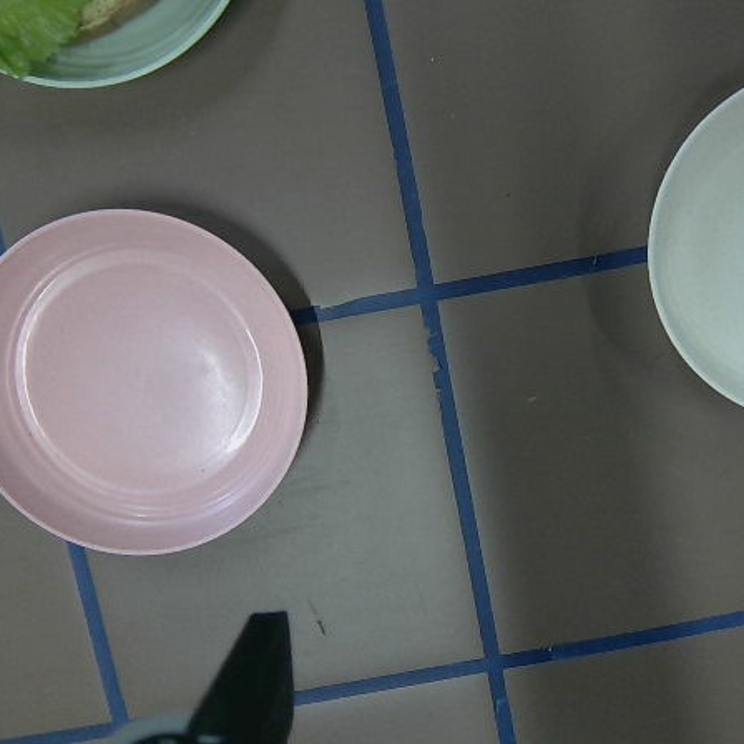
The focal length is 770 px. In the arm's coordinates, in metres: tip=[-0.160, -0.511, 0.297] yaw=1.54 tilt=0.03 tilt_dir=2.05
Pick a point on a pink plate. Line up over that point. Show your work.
Pink plate: pixel (130, 366)
Where the gripper would land: (473, 391)
Gap right in the image ≈ -0.207 m
Gap up in the image ≈ 0.021 m
Image right, in the arm's axes = (cos(yaw), sin(yaw)) = (cos(1.54), sin(1.54)) = (0.031, 1.000)
Image up, in the arm's axes = (-sin(yaw), cos(yaw)) = (-1.000, 0.031)
Move = gap right × image right + gap up × image up = -0.207 × (0.031, 1.000) + 0.021 × (-1.000, 0.031) = (-0.027, -0.206) m
Target = tip + move = (-0.160, -0.511) + (-0.027, -0.206) = (-0.187, -0.717) m
Distance to move = √((-0.027)² + (-0.206)²) = 0.208 m
Lined up already (within 0.02 m)? 0.208 ≥ 0.02, so no
